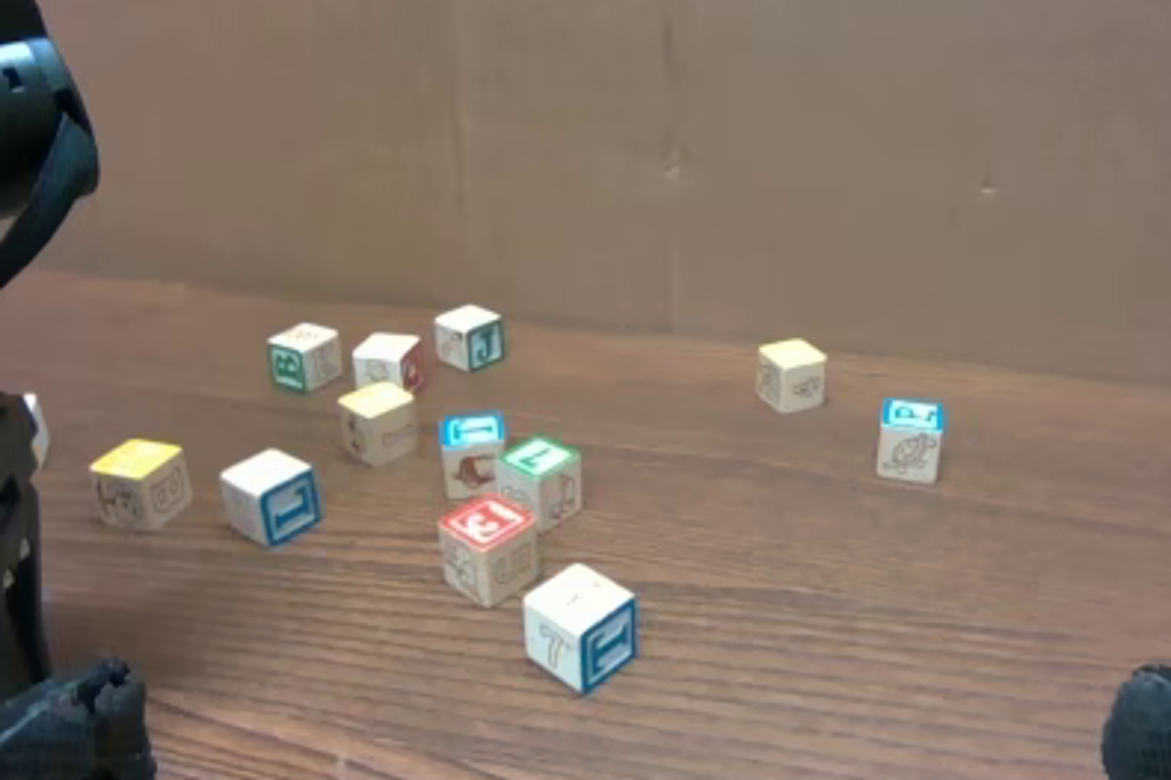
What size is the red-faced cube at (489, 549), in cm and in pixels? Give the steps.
Real size ≈ 4.4 cm
Edge pixels: (481, 496), (498, 599)
Apparent size = √((498 - 481)² + (599 - 496)²) = 104 px
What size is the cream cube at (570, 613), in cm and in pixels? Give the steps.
Real size ≈ 4.2 cm
Edge pixels: (542, 585), (622, 665)
Apparent size = √((622 - 542)² + (665 - 585)²) = 113 px
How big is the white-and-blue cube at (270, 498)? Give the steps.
Real size ≈ 4.2 cm
Edge pixels: (230, 518), (315, 476)
Apparent size = √((315 - 230)² + (518 - 476)²) = 95 px
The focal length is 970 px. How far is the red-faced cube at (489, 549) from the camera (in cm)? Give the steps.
Depth = focal length × real size / apparent size = 970 × 4.4 / 104 = 41.0 cm
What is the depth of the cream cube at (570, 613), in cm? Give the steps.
Depth = focal length × real size / apparent size = 970 × 4.2 / 113 = 36.1 cm
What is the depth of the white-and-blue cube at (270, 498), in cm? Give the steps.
Depth = focal length × real size / apparent size = 970 × 4.2 / 95 = 42.9 cm
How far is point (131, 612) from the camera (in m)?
0.398
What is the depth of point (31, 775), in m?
0.075
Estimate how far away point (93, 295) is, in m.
0.741
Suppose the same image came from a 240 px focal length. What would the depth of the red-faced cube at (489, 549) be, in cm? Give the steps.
Depth = focal length × real size / apparent size = 240 × 4.4 / 104 = 10.2 cm
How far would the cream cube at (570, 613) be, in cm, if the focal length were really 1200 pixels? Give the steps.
Depth = focal length × real size / apparent size = 1200 × 4.2 / 113 = 44.6 cm
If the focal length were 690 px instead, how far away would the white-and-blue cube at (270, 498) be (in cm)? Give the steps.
Depth = focal length × real size / apparent size = 690 × 4.2 / 95 = 30.5 cm
